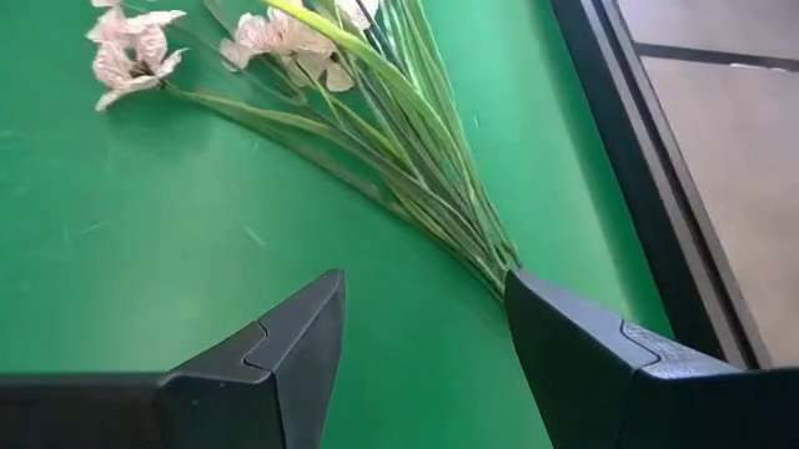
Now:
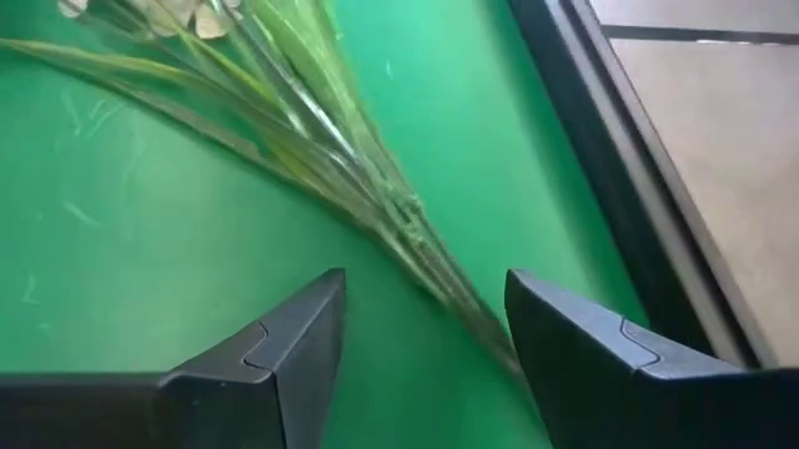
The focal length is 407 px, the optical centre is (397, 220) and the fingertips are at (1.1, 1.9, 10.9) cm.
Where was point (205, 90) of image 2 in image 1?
[338, 142]
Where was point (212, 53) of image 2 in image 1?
[344, 111]
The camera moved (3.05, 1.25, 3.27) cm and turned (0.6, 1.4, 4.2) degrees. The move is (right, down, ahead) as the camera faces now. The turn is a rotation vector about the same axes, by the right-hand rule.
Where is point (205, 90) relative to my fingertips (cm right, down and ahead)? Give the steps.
Match in image 1: (338, 142)
Lens distortion: small
With the camera's turn undone = (338, 142) rotated by (-0.6, -1.4, -4.2) degrees = (323, 151)
Shift in x = 323 - 205 = 118 px
Pixels from centre = 323 - 397 = -74 px
Depth = (focal length * move right - pixels from centre * move ahead) / shift = (407 * 3.05 - (-74) * 3.27) / 118 = (1241.35 - (-241.98)) / 118 = 1483.33 / 118 = 12.6 cm
Right of the camera = (x - centre x) * depth / focal length = (205 - 397) * 12.6 / 407 = -5.9 cm
Down from the camera = (y - centre y) * depth / focal length = (90 - 220) * 12.6 / 407 = -4.0 cm
Offset = (right, down, depth) - fingertips = (-5.9, -4.0, 12.6) - (1.1, 1.9, 10.9) = (-7.0, -5.9, 1.7) cm
Would the fingertips close on that exact spot? no
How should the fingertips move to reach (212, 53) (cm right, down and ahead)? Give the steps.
Match in image 1: (344, 111)
Lens distortion: small
With the camera's turn undone = (344, 111) rotated by (-0.6, -1.4, -4.2) degrees = (326, 120)
Shift in x = 326 - 212 = 114 px
Pixels from centre = 326 - 397 = -71 px
Depth = (focal length * move right - pixels from centre * move ahead) / shift = (407 * 3.05 - (-71) * 3.27) / 114 = (1241.35 - (-232.17)) / 114 = 1473.52 / 114 = 12.9 cm
Right of the camera = (x - centre x) * depth / focal length = (212 - 397) * 12.9 / 407 = -5.9 cm
Down from the camera = (y - centre y) * depth / focal length = (53 - 220) * 12.9 / 407 = -5.3 cm
Offset = (right, down, depth) - fingertips = (-5.9, -5.3, 12.9) - (1.1, 1.9, 10.9) = (-7.0, -7.2, 2.0) cm
Would the fingertips close on that exact spot? no
